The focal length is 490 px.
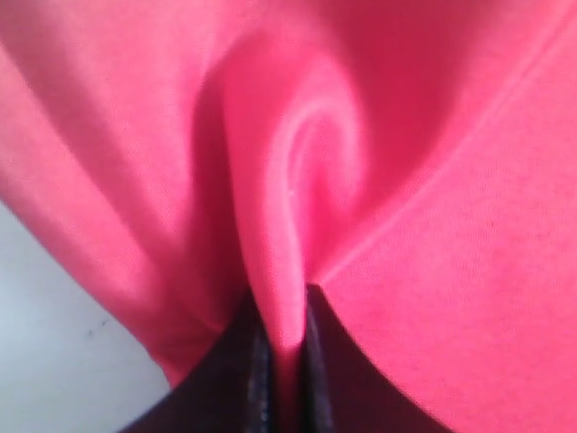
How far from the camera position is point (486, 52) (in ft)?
0.40

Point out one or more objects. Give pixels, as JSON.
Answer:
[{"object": "fabric", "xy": [296, 174]}]

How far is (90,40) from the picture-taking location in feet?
0.35

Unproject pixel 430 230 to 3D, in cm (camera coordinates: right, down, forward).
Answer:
(3.7, 0.4, 12.8)

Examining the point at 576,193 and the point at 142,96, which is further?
the point at 576,193

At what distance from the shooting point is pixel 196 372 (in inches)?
3.16

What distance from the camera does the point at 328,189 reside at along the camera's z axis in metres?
0.12

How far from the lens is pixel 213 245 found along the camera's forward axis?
4.48 inches

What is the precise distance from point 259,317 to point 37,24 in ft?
0.26

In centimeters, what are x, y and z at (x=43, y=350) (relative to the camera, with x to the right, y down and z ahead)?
(-6.0, 3.2, 12.2)

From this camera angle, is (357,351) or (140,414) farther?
(140,414)

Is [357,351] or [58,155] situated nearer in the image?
[357,351]

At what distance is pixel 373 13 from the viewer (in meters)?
0.12

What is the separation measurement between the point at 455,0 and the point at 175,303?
10.0cm

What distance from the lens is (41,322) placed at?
0.397 ft

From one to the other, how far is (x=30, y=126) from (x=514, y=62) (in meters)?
0.12

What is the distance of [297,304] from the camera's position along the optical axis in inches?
4.06

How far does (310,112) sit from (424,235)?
4.4cm
